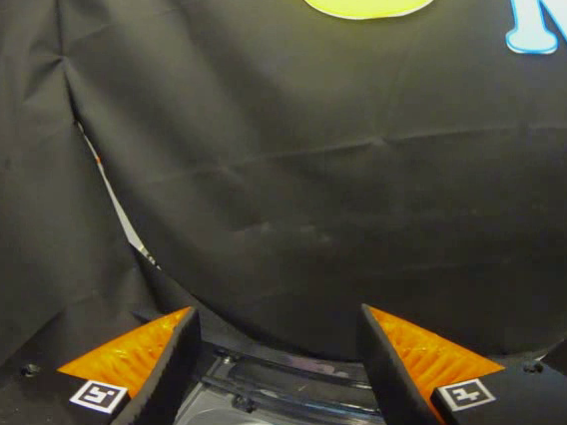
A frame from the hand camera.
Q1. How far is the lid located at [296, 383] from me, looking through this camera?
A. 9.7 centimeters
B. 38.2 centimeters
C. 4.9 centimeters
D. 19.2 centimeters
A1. B

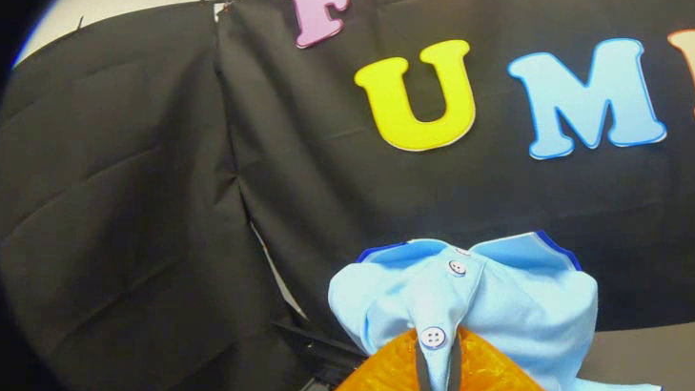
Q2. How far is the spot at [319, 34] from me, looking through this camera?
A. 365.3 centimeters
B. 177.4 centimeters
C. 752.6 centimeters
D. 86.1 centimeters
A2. D

